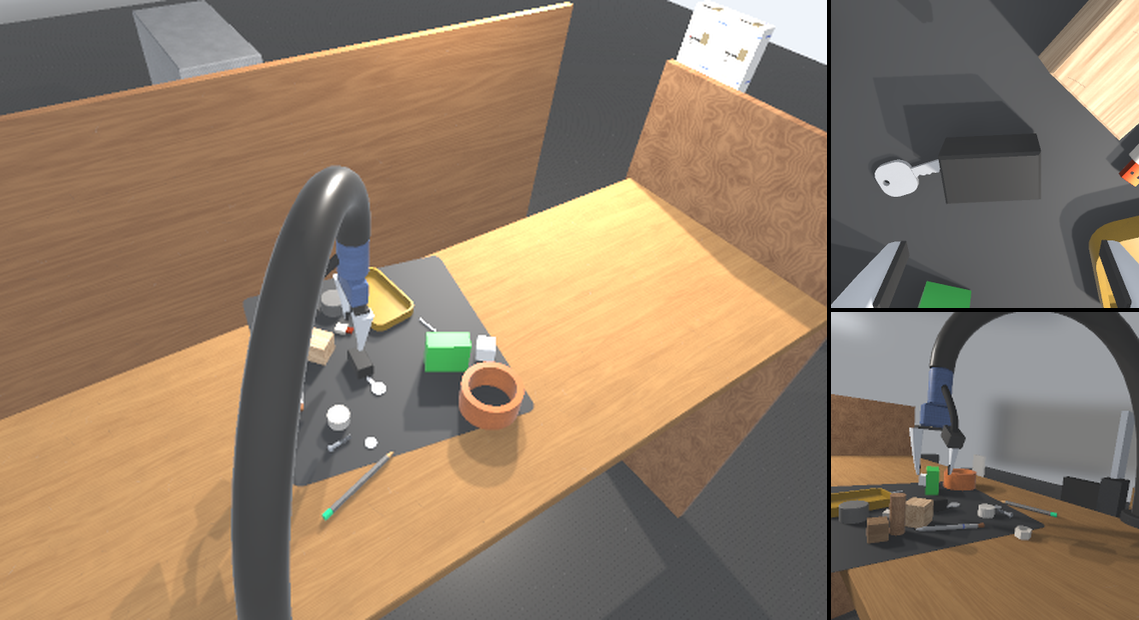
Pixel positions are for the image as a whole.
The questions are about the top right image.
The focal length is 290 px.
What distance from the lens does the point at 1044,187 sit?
0.567ft

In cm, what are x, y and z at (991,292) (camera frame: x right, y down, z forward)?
(0.5, 10.2, 21.6)

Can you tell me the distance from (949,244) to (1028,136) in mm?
94

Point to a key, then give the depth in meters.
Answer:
[903, 176], 0.171 meters

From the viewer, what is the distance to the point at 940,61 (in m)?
0.144

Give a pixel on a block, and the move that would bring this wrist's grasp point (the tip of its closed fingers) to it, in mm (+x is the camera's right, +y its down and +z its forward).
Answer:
[991, 169], offset (-3, -22, 48)

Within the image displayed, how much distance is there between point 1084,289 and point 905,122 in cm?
17.4

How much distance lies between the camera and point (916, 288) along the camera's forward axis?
0.712 feet

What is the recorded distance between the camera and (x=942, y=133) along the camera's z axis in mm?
161

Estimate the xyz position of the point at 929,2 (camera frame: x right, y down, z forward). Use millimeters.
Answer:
(-25, -67, 132)

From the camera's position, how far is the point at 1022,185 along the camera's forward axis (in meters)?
0.144

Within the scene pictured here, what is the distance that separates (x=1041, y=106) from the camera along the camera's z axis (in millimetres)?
150

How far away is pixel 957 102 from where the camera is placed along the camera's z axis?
5.99 inches

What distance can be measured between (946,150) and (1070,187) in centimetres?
7.8

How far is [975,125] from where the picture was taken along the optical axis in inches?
6.19

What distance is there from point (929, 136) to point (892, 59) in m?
0.042
